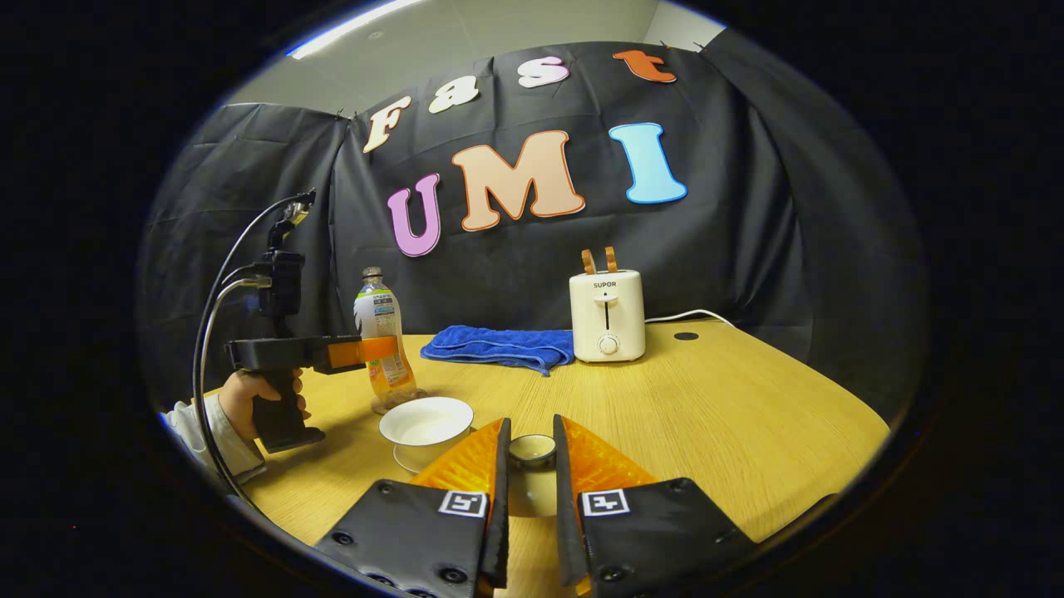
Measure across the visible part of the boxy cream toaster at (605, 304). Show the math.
Physical size ≈ 12.1 cm
Edge pixels: (570, 307), (642, 302)
Size in pixels = √((642 − 570)² + (307 − 302)²) = 72 px
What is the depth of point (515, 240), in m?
0.77
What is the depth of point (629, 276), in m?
0.40
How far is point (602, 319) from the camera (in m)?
0.42
